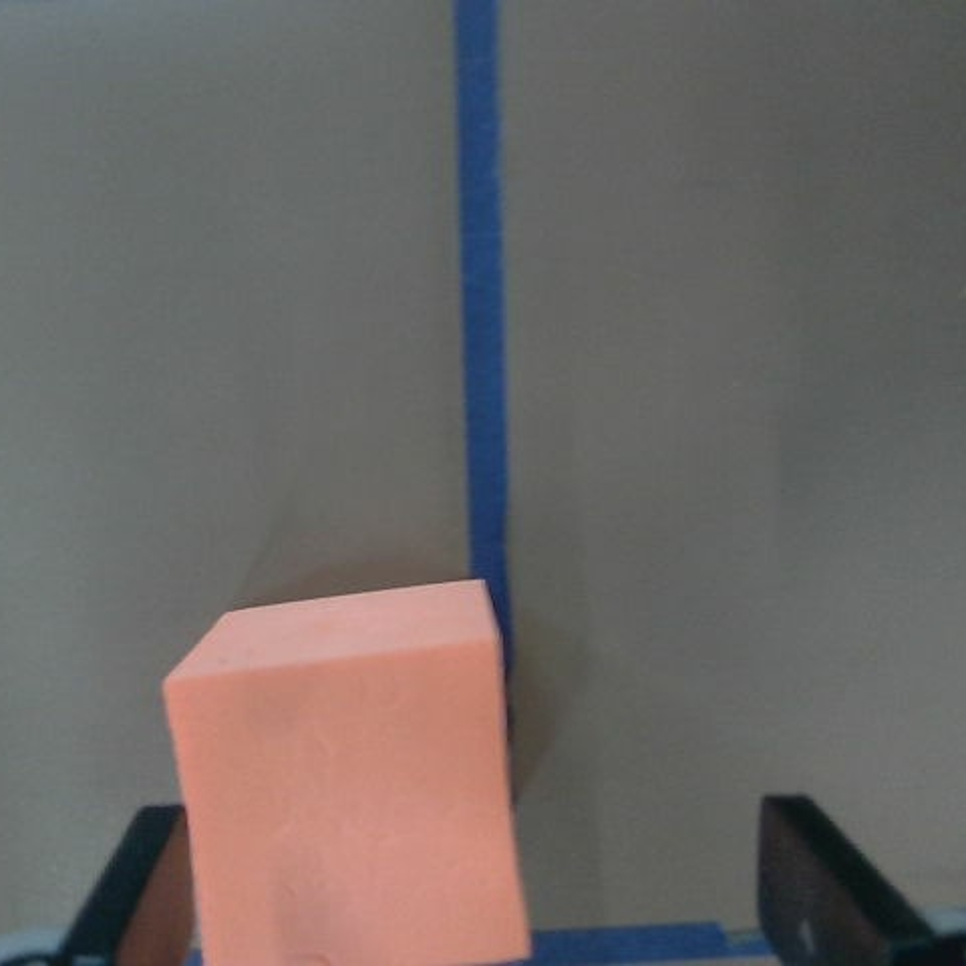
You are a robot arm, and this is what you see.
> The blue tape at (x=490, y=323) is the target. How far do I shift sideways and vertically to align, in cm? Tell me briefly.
0.8 centimeters right and 8.9 centimeters up, roughly.
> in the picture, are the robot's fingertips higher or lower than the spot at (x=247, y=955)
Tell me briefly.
In the picture, the robot's fingertips appear higher than the spot at (x=247, y=955).
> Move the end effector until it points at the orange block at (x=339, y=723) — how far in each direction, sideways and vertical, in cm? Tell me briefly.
The offset is 2.2 centimeters left and 1.6 centimeters up.
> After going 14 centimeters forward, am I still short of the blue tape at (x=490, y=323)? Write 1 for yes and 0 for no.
0
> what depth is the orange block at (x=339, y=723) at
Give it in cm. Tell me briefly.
It's 16.3 centimeters away.
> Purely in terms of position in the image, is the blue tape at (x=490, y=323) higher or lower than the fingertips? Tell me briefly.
In the image, the blue tape at (x=490, y=323) appears higher than the fingertips.
